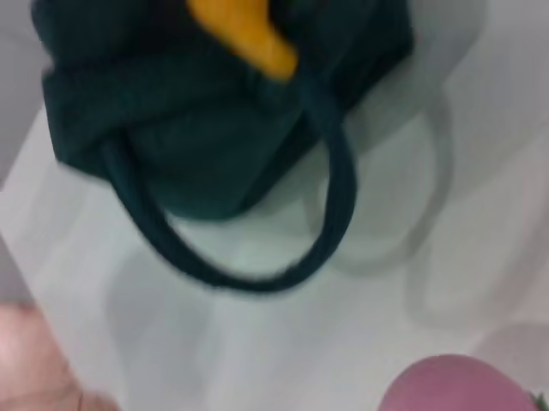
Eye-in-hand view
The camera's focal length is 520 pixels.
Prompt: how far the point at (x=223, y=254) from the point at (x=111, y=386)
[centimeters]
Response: 15.8 cm

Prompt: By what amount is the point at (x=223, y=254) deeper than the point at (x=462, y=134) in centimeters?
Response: 10.1 cm

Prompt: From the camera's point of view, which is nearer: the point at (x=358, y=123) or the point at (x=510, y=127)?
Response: The point at (x=510, y=127)

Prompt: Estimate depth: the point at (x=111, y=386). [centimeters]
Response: 45.1 cm

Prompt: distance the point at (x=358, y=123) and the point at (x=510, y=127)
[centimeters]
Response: 10.5 cm

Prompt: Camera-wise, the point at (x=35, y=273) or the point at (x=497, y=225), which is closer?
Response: The point at (x=497, y=225)

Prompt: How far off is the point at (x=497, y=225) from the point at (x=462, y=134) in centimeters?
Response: 6.1 cm

